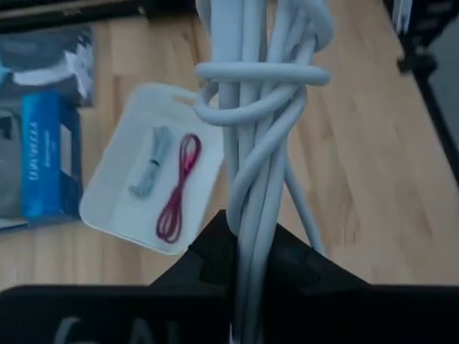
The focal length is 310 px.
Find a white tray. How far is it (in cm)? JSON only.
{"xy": [120, 214], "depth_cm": 42.7}
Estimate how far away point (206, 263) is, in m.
0.07
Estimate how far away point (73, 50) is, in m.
0.51
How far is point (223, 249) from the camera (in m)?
0.07
